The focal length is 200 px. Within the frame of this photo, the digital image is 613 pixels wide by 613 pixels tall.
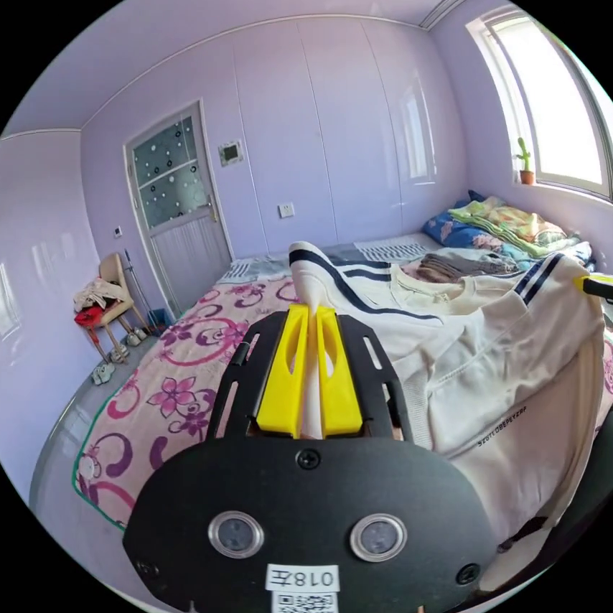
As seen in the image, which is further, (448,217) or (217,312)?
(448,217)

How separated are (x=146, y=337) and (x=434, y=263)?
2661mm

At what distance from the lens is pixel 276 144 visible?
1166mm

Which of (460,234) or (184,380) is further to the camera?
(460,234)

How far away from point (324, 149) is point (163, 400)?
5.376ft

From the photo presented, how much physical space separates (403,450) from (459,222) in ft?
4.758

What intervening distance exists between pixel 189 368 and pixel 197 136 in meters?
1.713

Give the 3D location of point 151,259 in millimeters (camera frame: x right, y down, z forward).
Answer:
(-1501, -442, 1577)

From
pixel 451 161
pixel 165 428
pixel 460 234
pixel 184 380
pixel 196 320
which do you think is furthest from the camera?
pixel 451 161

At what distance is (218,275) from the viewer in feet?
5.580

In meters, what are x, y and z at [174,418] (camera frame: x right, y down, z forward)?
(-0.302, 0.253, 0.360)

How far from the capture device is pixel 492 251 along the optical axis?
0.662m

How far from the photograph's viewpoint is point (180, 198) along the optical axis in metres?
1.361

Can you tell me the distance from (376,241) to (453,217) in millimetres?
590

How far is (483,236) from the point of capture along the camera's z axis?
2.517 feet

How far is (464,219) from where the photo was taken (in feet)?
3.146

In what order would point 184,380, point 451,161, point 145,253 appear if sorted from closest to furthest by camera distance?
point 184,380 → point 451,161 → point 145,253

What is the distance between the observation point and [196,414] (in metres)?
0.372

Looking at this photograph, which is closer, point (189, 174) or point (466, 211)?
point (466, 211)

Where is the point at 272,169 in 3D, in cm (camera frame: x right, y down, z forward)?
(-25.8, -100.1, 126.1)

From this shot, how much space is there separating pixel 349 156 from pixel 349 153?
0.095ft

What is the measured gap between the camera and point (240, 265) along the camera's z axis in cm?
138.0

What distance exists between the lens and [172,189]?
4.315 feet
